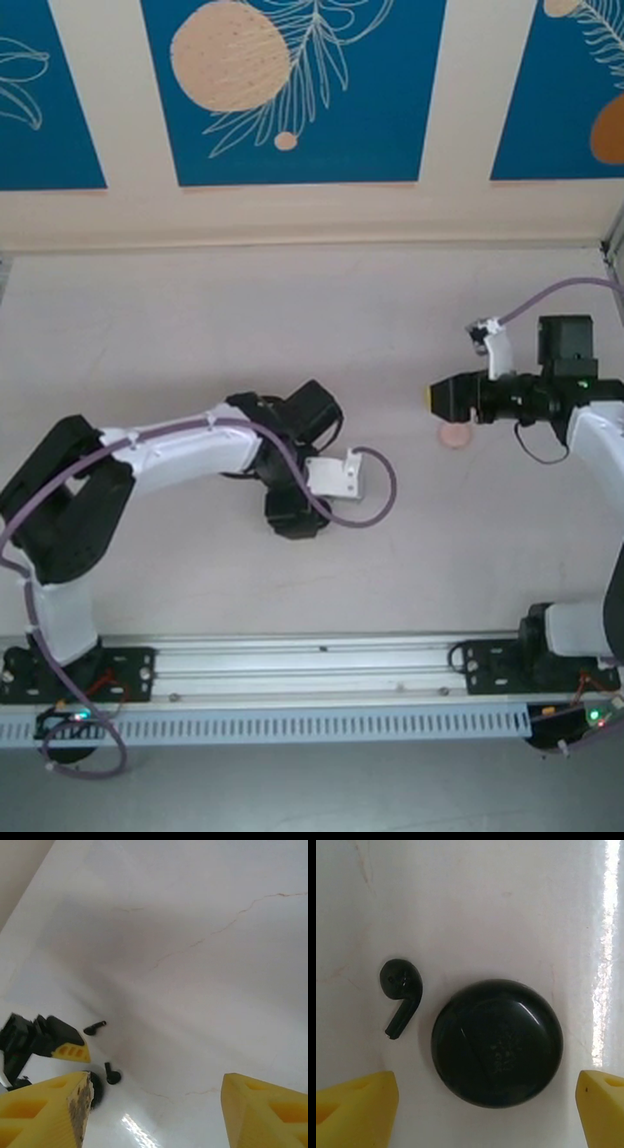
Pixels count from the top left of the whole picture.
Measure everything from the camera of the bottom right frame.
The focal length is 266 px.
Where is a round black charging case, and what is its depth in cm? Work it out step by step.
Location: (496, 1041)
Opposite edges: (439, 1076), (553, 1011)
Span in the image = sqrt((553 - 439)**2 + (1076 - 1011)**2) = 131 px
Actual span ~ 4.8 cm
Depth = focal length * actual span / span in the image = 266 * 4.8 / 131 = 9.7 cm
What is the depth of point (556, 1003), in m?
0.109
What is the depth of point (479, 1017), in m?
0.094
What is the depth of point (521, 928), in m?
0.103
